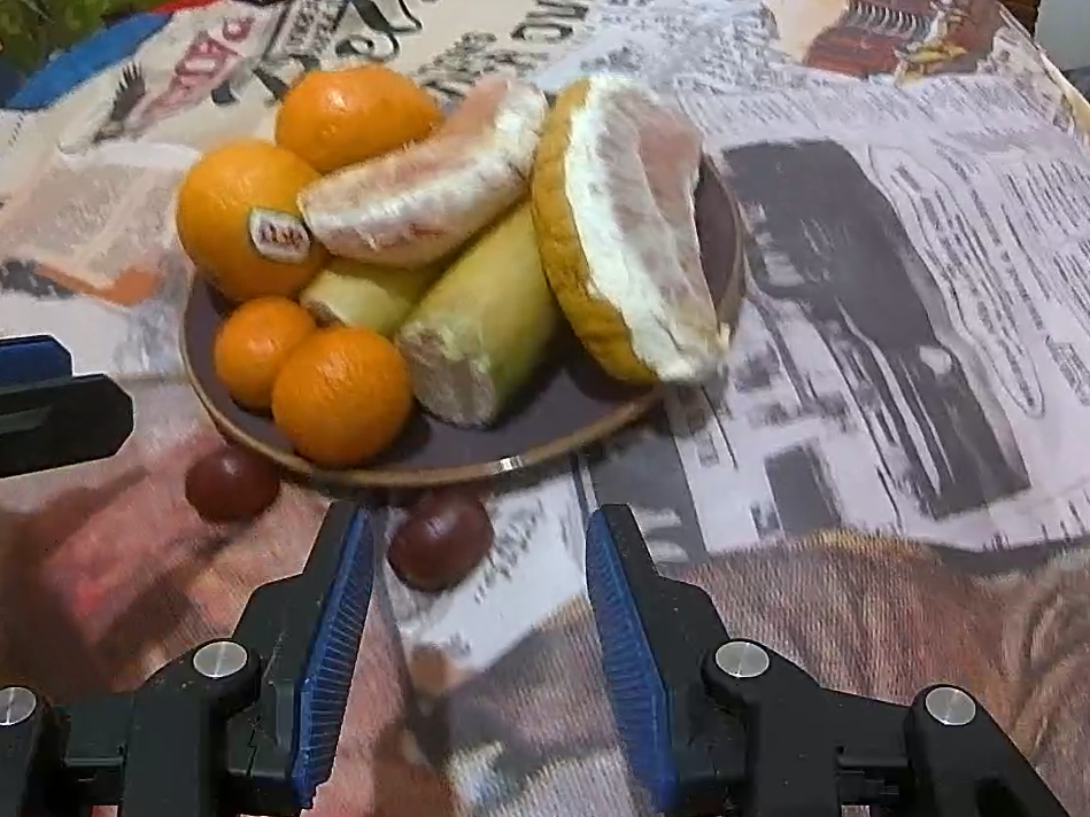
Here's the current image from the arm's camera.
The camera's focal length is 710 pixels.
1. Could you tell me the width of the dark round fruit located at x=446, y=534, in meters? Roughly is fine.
The dark round fruit located at x=446, y=534: about 0.03 meters.
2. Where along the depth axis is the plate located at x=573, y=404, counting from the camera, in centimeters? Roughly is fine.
Around 19 centimeters.
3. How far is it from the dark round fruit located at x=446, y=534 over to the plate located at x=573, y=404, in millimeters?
About 50 millimeters.
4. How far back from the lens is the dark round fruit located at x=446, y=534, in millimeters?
It's roughly 167 millimeters from the lens.
